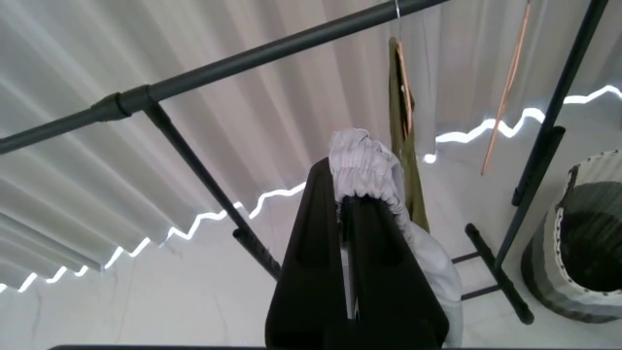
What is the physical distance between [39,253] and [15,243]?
0.12m

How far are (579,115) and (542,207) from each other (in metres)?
0.63

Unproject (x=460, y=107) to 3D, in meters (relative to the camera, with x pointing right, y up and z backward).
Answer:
(0.737, 0.343, -1.524)

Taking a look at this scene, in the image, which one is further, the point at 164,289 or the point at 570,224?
the point at 164,289

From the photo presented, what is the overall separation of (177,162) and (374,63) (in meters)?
0.94

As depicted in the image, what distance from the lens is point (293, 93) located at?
1.28 m

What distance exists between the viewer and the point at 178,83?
409 mm

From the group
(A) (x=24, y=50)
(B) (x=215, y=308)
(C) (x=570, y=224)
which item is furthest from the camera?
(B) (x=215, y=308)

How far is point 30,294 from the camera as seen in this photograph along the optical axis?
5.668 feet

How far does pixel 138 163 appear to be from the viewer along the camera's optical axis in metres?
1.36

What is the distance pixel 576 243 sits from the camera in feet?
3.85

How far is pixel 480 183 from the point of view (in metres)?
1.47

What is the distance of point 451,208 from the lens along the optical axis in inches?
56.14

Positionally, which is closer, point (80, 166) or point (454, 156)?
point (80, 166)

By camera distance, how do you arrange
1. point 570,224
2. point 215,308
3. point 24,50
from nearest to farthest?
point 24,50 → point 570,224 → point 215,308

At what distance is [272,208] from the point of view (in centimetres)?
169.8

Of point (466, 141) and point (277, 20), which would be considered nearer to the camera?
point (277, 20)

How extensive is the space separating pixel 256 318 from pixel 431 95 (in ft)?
4.06

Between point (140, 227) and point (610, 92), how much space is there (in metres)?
2.51

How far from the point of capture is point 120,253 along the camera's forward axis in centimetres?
171.8

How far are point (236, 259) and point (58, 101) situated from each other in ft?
3.18

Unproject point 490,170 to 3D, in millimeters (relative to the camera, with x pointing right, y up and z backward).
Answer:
(860, 35, -1483)

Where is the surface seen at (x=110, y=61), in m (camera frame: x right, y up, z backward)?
(-0.655, 0.384, -1.028)
